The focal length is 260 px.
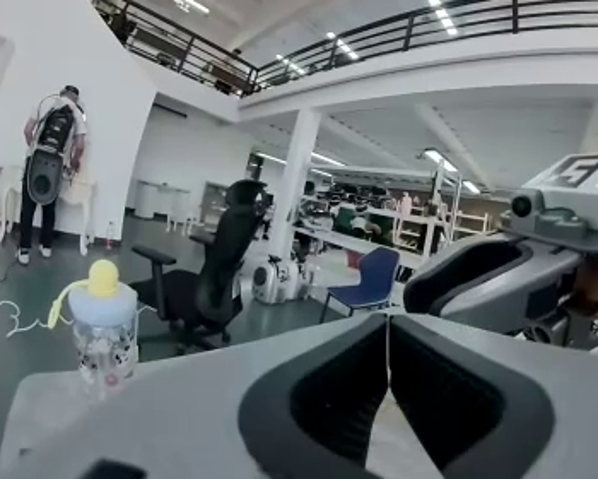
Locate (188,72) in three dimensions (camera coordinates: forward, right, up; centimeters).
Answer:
(445.7, -232.0, 302.5)

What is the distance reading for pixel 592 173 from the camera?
99 millimetres

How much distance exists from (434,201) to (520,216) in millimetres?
2151

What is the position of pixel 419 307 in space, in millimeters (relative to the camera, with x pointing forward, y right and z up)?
(165, 79, -49)

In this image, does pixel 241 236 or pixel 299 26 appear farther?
pixel 299 26

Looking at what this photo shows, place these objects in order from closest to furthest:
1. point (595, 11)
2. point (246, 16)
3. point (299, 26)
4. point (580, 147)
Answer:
1. point (595, 11)
2. point (580, 147)
3. point (299, 26)
4. point (246, 16)

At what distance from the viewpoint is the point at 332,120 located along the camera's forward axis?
418.2cm

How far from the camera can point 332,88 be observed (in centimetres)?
299.1

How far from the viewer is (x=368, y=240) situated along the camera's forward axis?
111.51 inches

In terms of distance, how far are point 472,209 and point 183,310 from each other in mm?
5622

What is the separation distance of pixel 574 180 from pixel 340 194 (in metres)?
3.00

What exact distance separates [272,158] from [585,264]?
5.54 m

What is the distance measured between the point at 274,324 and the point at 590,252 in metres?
2.51

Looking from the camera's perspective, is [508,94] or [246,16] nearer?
[508,94]

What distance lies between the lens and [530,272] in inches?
4.20

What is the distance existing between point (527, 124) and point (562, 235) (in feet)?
11.88

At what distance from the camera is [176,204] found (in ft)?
17.06

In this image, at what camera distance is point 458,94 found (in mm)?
1804

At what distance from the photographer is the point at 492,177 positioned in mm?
4054

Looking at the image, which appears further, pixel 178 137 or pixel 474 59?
pixel 178 137

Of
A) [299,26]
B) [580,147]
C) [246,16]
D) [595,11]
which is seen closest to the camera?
[595,11]

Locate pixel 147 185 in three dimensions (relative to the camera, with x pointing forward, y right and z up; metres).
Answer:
(4.847, -2.896, 0.898)

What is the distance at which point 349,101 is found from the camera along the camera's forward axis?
277.8 cm
